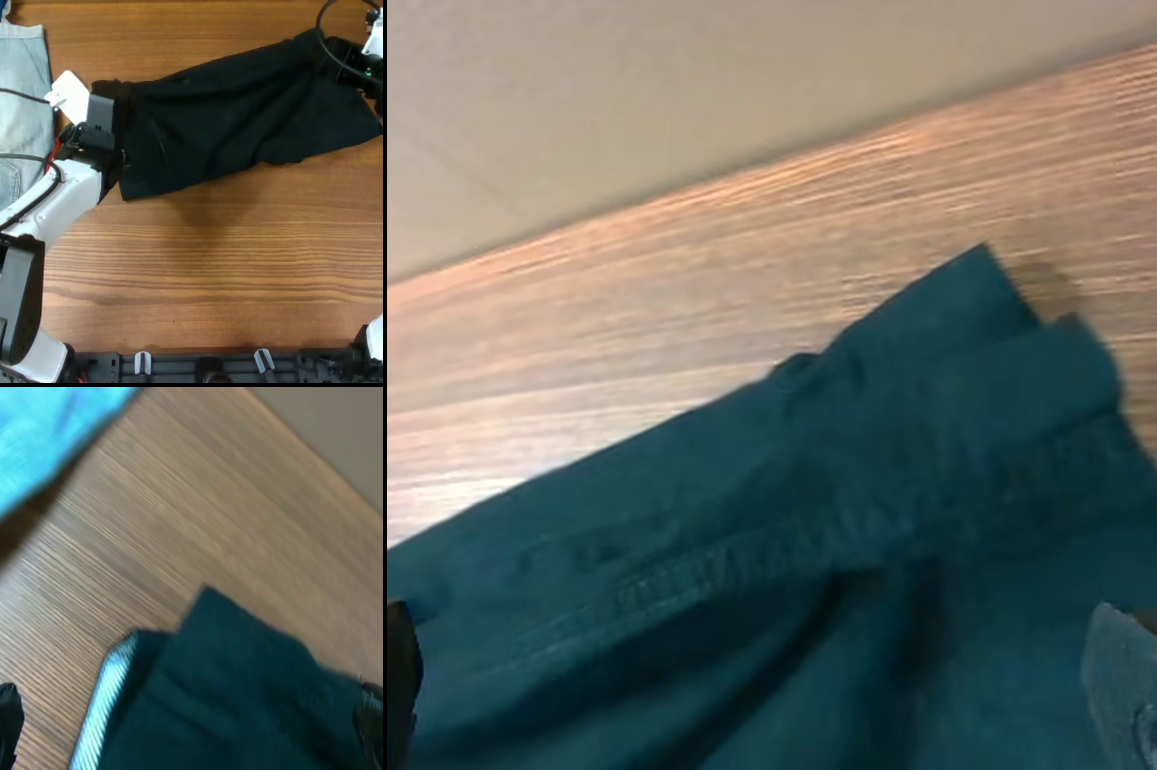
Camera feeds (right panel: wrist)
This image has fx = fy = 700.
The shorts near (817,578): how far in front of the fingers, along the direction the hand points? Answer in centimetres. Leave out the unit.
9.9
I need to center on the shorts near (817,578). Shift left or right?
right
